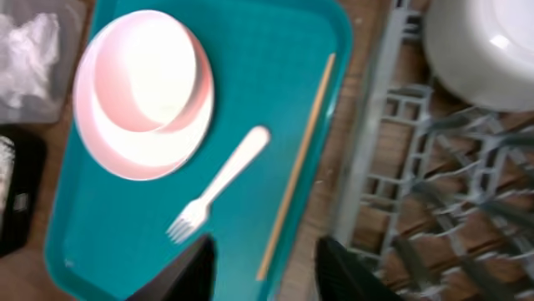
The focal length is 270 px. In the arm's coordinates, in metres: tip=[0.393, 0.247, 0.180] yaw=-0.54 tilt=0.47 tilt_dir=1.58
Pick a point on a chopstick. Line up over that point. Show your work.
Chopstick: at (300, 159)
Where the gripper would land: (310, 181)
Gap right in the image ≈ -0.011 m
Gap up in the image ≈ 0.020 m
Image right, in the arm's axes = (cos(yaw), sin(yaw)) = (cos(-0.54), sin(-0.54)) = (0.858, -0.514)
Image up, in the arm's axes = (-sin(yaw), cos(yaw)) = (0.514, 0.858)
Move = gap right × image right + gap up × image up = -0.011 × (0.858, -0.514) + 0.020 × (0.514, 0.858) = (0.001, 0.023) m
Target = tip + move = (0.393, 0.247) + (0.001, 0.023) = (0.394, 0.270) m
Length of the move = √(0.001² + 0.023²) = 0.023 m
Lined up before moving (within 0.02 m)? 0.023 ≥ 0.02, so no
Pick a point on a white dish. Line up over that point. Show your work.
White dish: at (492, 42)
Where the gripper would land: (310, 181)
Gap right in the image ≈ 0.108 m
Gap up in the image ≈ 0.094 m
Image right, in the arm's axes = (cos(yaw), sin(yaw)) = (cos(-0.54), sin(-0.54)) = (0.858, -0.514)
Image up, in the arm's axes = (-sin(yaw), cos(yaw)) = (0.514, 0.858)
Move = gap right × image right + gap up × image up = 0.108 × (0.858, -0.514) + 0.094 × (0.514, 0.858) = (0.141, 0.025) m
Target = tip + move = (0.393, 0.247) + (0.141, 0.025) = (0.534, 0.272) m
Length of the move = √(0.141² + 0.025²) = 0.143 m
Lined up before moving (within 0.02 m)? 0.143 ≥ 0.02, so no
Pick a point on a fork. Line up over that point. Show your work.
Fork: at (221, 179)
Where the gripper would land: (310, 181)
Gap right in the image ≈ -0.094 m
Gap up in the image ≈ -0.002 m
Image right, in the arm's axes = (cos(yaw), sin(yaw)) = (cos(-0.54), sin(-0.54)) = (0.858, -0.514)
Image up, in the arm's axes = (-sin(yaw), cos(yaw)) = (0.514, 0.858)
Move = gap right × image right + gap up × image up = -0.094 × (0.858, -0.514) + (-0.002) × (0.514, 0.858) = (-0.082, 0.047) m
Target = tip + move = (0.393, 0.247) + (-0.082, 0.047) = (0.311, 0.294) m
Length of the move = √((-0.082)² + 0.047²) = 0.095 m
Lined up before moving (within 0.02 m)? 0.095 ≥ 0.02, so no
